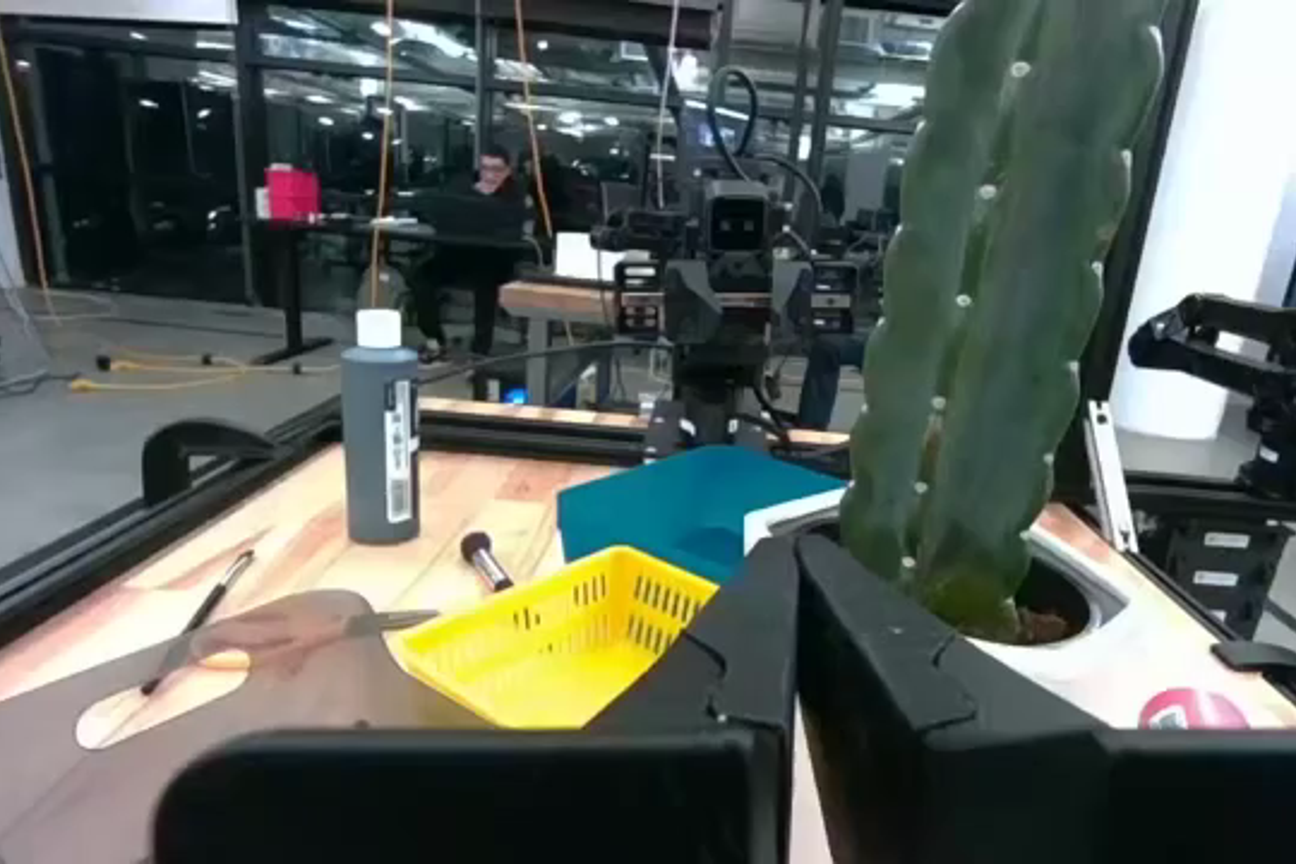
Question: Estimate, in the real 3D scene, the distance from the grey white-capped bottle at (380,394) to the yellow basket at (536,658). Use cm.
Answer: About 23.5 centimetres

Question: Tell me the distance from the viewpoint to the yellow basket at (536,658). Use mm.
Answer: About 411 millimetres

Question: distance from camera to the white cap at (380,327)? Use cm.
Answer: About 53.3 centimetres

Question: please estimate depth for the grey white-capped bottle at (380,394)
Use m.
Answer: About 0.533 metres

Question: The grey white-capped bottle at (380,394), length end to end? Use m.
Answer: About 0.164 metres

